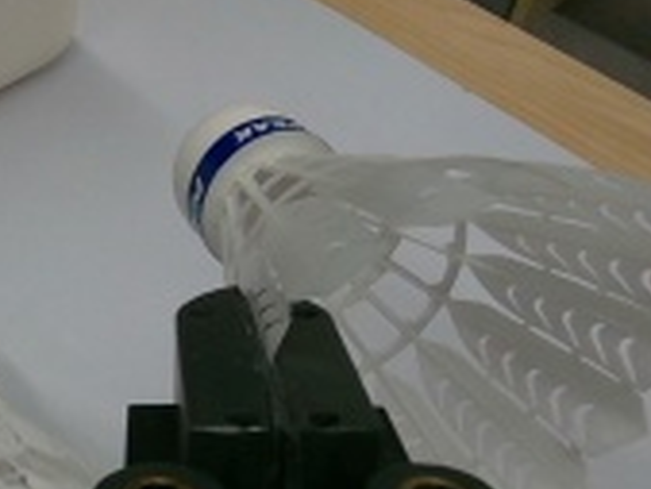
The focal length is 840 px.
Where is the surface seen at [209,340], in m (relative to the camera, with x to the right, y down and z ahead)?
(-0.013, 0.011, 0.094)

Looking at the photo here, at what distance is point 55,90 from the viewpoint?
35.9 centimetres

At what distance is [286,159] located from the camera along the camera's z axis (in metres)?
0.121

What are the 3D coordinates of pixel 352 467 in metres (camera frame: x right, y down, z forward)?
(0.002, 0.021, 0.078)

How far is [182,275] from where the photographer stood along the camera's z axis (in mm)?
305

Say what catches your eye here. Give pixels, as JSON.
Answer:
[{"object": "white plastic shuttlecock", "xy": [437, 283]}]

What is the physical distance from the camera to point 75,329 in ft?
0.916

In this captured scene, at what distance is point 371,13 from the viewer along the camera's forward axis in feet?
1.560

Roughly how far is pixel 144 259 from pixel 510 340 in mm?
202

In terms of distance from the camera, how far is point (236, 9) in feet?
1.386

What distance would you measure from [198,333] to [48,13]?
285 mm

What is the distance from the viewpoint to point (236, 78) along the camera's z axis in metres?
0.386

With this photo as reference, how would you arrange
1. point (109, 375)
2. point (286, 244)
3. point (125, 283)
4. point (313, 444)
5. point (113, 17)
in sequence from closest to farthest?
point (313, 444) < point (286, 244) < point (109, 375) < point (125, 283) < point (113, 17)

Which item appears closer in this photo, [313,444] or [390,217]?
[313,444]

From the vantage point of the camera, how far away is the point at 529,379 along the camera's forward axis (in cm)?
12.5

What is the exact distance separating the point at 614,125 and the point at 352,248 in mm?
366

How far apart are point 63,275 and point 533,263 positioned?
0.205 meters

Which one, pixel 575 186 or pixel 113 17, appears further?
pixel 113 17
